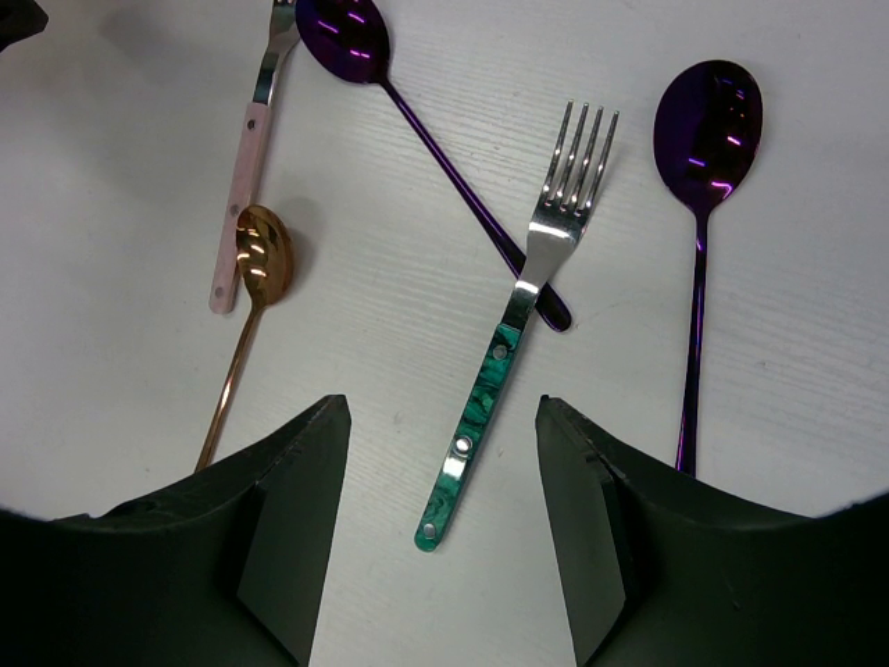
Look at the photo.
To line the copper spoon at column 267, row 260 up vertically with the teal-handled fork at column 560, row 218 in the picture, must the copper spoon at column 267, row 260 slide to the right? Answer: yes
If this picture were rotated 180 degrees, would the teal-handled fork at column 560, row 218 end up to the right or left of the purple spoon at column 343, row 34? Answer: left
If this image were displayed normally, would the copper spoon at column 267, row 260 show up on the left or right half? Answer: left
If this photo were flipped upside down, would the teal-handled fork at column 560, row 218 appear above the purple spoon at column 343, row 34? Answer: yes
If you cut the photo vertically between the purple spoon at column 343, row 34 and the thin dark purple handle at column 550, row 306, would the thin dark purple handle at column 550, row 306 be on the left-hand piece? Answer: no
